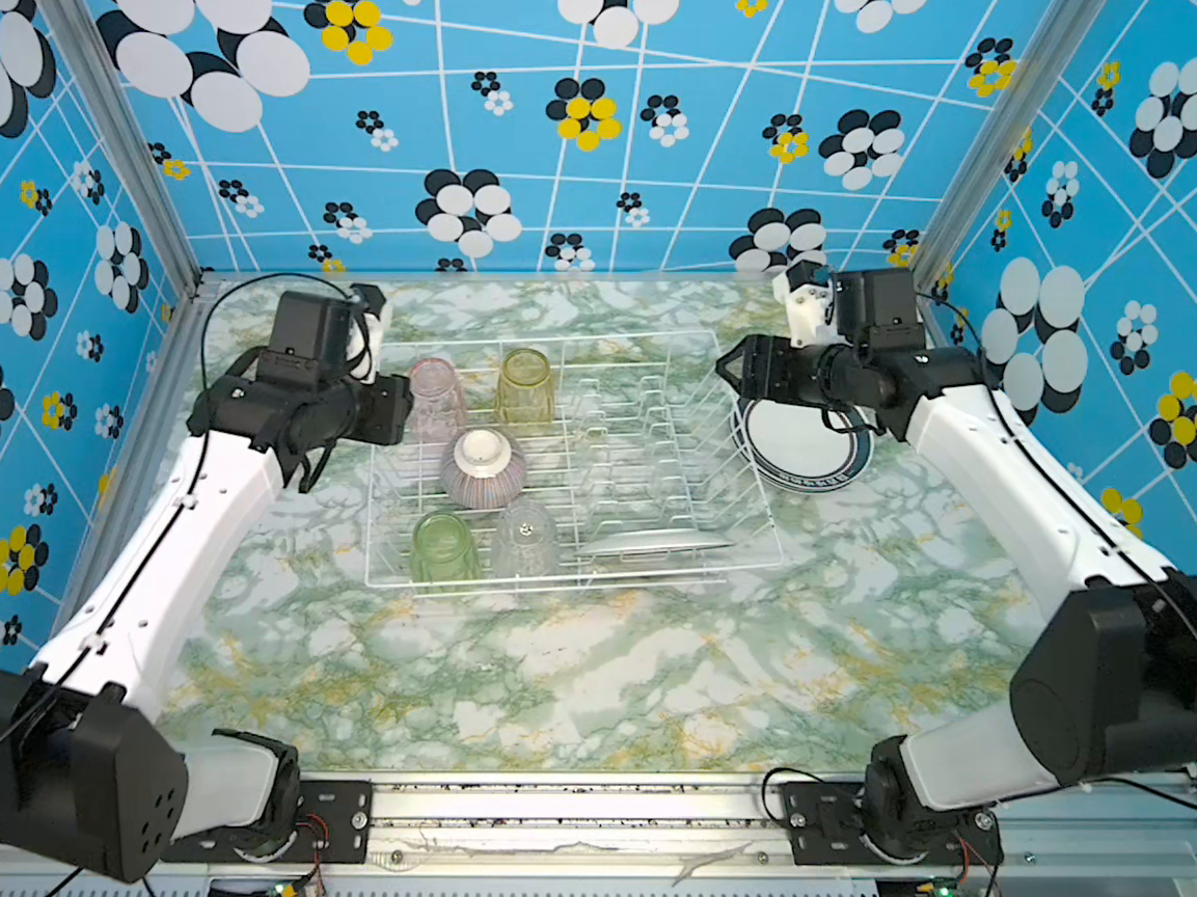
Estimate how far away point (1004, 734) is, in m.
0.528
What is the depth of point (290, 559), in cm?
93.3
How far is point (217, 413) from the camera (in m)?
0.542
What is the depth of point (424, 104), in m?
1.041
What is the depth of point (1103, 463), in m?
0.889
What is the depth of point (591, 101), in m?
1.033
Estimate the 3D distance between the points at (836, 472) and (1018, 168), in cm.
49.1
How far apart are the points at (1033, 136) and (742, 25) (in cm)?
42.6
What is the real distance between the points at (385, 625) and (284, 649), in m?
0.115
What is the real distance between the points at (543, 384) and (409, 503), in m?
0.226
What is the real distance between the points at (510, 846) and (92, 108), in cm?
99.2
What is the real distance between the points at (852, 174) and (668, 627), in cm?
69.7
